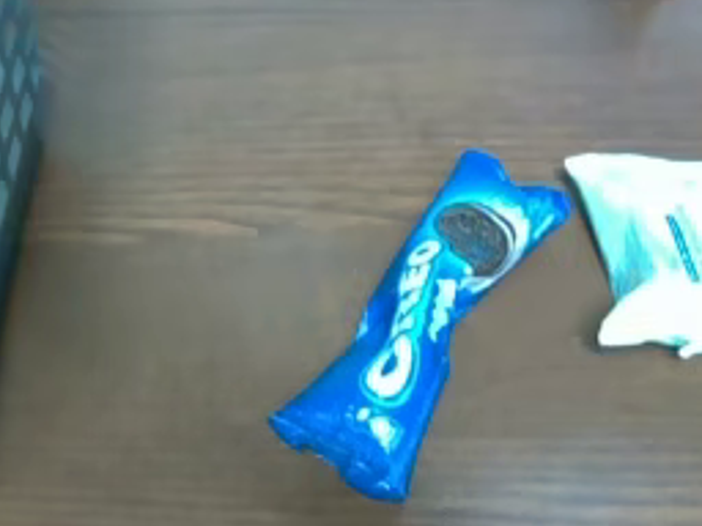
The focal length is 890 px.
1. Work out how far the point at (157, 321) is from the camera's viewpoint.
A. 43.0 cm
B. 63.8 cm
A.
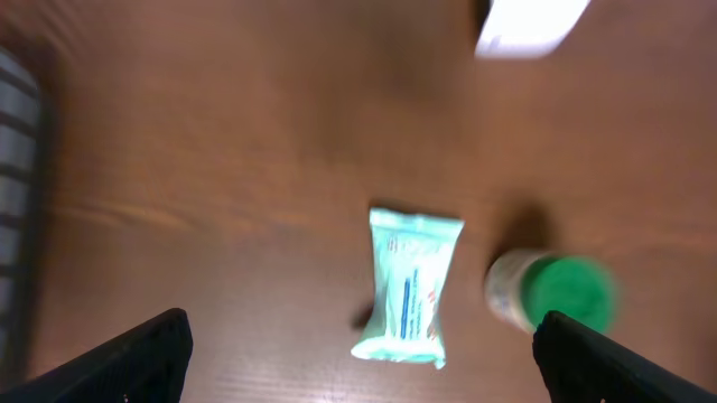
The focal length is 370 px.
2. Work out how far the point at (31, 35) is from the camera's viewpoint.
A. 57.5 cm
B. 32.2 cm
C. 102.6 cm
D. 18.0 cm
B.
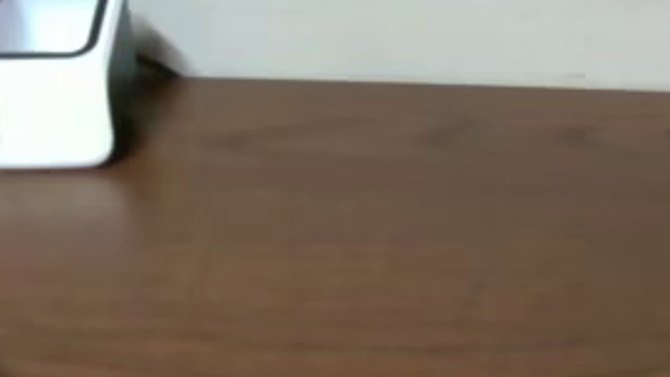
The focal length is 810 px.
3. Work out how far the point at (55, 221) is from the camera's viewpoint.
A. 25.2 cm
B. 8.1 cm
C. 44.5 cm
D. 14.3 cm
C.
